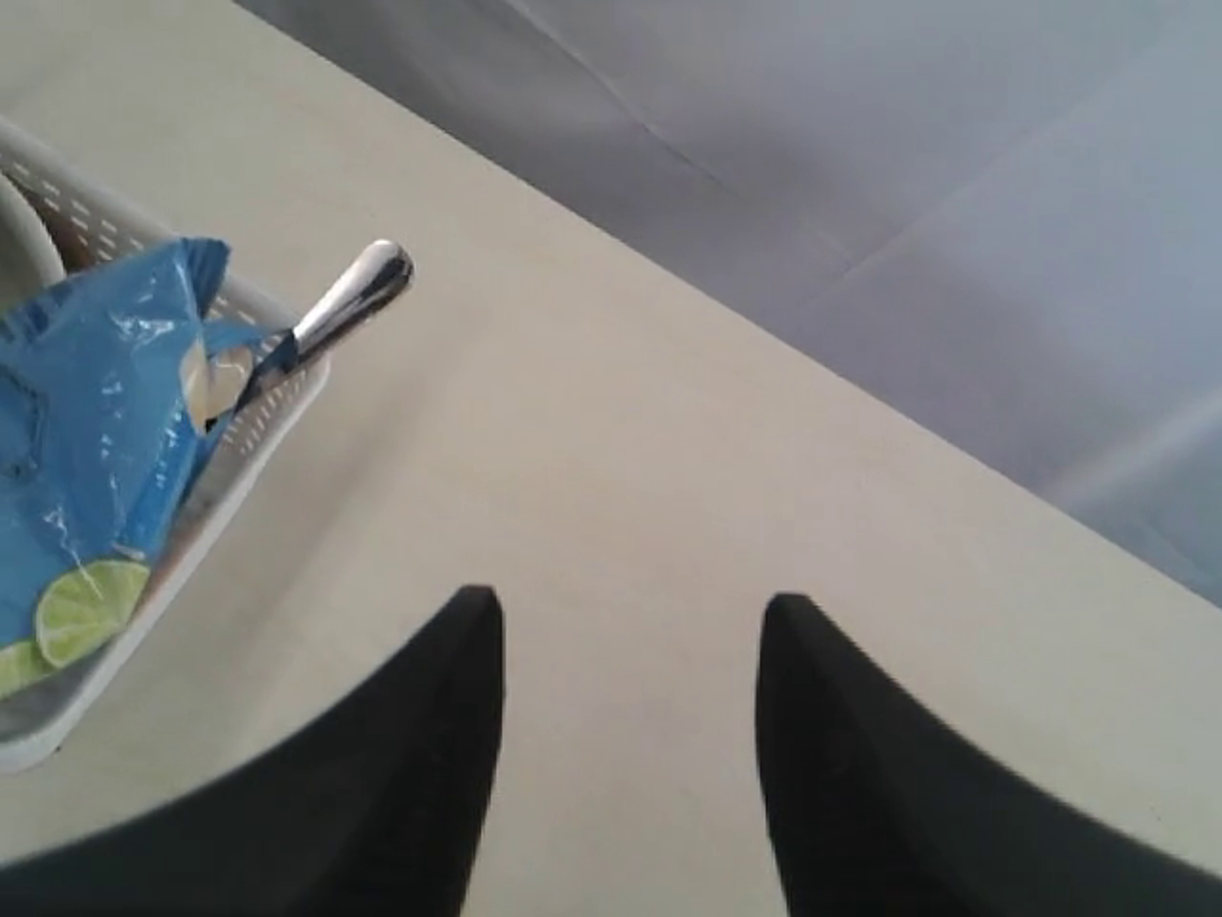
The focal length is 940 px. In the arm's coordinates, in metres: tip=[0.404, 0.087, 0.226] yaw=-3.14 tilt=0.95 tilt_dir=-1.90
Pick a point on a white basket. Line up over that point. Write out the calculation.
White basket: at (41, 715)
Spot straight below the gripper: (285, 851)
Offset right in the image ≈ -0.074 m
Offset up in the image ≈ 0.018 m
Image right, in the arm's axes = (cos(yaw), sin(yaw)) = (cos(-3.14), sin(-3.14)) = (-1.000, -0.002)
Image up, in the arm's axes = (-sin(yaw), cos(yaw)) = (0.002, -1.000)
Move = offset right · image right + offset up · image up = -0.074 · (-1.000, -0.002) + 0.018 · (0.002, -1.000) = (0.074, -0.018) m
Target = tip + move = (0.404, 0.087) + (0.074, -0.018) = (0.478, 0.069) m
Distance to move = √(0.074² + (-0.018)²) = 0.076 m
Already lined up (within 0.02 m)? 0.076 ≥ 0.02, so no
